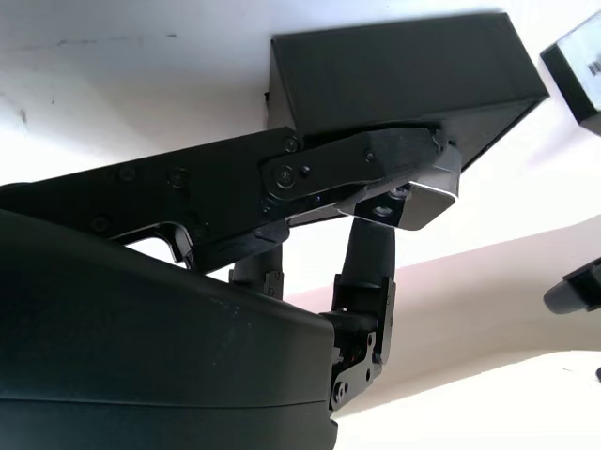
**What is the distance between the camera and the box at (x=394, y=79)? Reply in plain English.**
It's about 11.4 centimeters away.

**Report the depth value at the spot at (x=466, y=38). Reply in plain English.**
About 12.4 centimeters.

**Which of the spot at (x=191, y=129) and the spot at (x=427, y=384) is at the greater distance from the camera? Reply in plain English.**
The spot at (x=427, y=384) is farther.

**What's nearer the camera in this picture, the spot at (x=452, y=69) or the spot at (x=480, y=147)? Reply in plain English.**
It's the spot at (x=452, y=69).

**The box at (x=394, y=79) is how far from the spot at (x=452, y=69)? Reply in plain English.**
roughly 2.0 centimeters

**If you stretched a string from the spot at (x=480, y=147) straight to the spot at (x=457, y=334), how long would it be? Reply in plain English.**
Approximately 103.3 centimeters.

